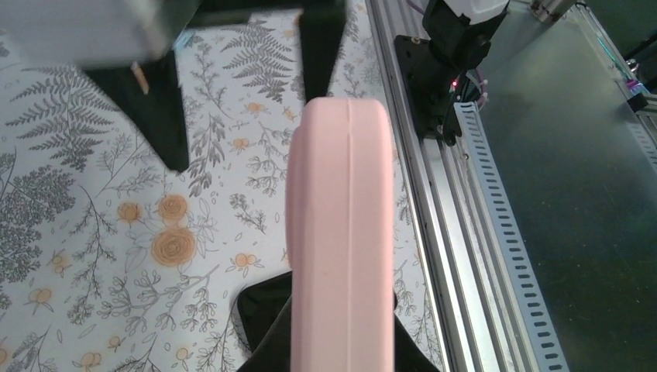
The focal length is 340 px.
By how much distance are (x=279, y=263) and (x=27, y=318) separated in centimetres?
20.8

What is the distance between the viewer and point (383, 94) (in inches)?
19.45

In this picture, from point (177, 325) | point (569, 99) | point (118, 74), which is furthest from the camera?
point (569, 99)

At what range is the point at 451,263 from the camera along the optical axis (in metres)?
0.393

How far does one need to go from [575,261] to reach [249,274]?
0.419 m

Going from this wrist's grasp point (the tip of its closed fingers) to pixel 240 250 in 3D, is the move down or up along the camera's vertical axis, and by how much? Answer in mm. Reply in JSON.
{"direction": "down", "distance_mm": 31}

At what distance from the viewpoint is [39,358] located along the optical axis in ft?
0.849

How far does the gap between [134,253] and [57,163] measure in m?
0.123

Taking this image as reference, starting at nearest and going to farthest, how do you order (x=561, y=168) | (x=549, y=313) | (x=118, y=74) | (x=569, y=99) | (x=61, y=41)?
(x=61, y=41), (x=118, y=74), (x=549, y=313), (x=561, y=168), (x=569, y=99)

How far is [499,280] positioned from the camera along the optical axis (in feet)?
1.300

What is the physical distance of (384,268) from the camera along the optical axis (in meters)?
0.060

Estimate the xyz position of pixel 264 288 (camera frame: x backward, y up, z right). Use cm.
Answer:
(-31.7, -9.8, -6.2)

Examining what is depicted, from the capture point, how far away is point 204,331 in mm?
297

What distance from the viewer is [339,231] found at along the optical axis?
60 millimetres

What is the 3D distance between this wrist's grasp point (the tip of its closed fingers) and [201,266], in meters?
0.261

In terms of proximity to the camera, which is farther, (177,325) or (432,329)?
(432,329)

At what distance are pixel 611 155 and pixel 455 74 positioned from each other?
34.2cm

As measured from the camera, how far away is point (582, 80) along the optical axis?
0.649 meters

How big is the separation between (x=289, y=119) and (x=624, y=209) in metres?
0.528

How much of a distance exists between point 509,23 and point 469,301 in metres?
0.589

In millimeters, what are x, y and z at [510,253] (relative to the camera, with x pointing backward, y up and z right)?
(-420, -85, 227)

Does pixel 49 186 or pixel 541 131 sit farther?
pixel 541 131

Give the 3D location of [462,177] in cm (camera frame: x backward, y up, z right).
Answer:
(-45.5, 1.1, 18.0)

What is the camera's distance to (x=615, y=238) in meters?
0.478

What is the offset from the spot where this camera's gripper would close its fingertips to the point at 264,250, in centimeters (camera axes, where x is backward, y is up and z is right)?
(-24.8, -3.3, -6.9)

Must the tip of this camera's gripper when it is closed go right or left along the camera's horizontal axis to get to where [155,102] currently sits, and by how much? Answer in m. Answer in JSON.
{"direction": "left", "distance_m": 0.097}
